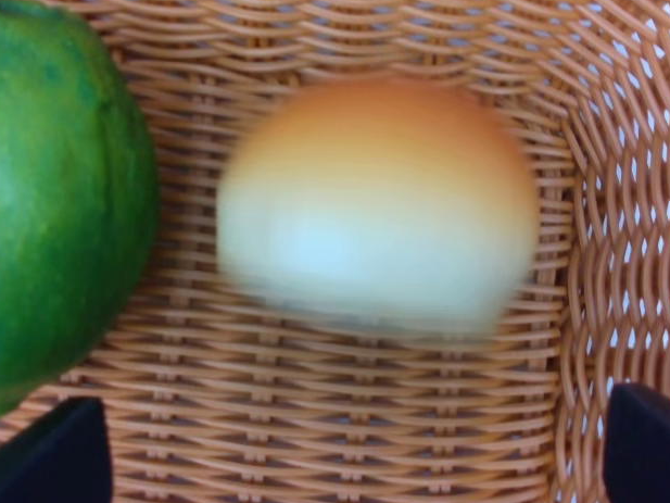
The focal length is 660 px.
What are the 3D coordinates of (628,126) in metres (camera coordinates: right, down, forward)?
(0.078, -0.033, 0.177)

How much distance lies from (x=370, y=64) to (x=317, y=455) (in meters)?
0.108

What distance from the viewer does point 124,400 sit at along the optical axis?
0.181 m

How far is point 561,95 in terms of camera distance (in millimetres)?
187

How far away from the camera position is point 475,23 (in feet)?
0.582

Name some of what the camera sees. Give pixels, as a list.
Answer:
- green lime (59, 199)
- peach-coloured fruit (378, 204)

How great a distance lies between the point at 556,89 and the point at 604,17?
0.072 ft

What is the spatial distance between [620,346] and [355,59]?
10.3 centimetres

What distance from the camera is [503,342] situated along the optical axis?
0.617ft

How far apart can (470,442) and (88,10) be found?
0.157 m

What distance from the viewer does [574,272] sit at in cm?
18.8

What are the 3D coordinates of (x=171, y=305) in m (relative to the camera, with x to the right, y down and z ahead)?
(-0.045, 0.015, 0.184)

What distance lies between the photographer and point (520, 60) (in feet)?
0.610

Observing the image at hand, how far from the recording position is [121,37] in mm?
182

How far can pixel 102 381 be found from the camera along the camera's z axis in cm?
18.2
